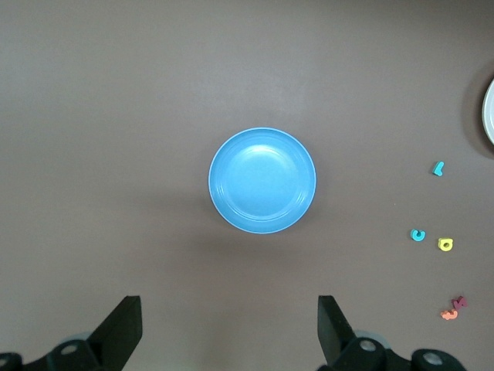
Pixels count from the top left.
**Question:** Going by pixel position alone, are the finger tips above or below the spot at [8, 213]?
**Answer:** below

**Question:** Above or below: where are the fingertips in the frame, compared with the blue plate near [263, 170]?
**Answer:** below

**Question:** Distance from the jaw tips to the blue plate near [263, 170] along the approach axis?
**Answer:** 0.408 meters

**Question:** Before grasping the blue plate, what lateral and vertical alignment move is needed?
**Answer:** right: 0.036 meters, up: 0.061 meters

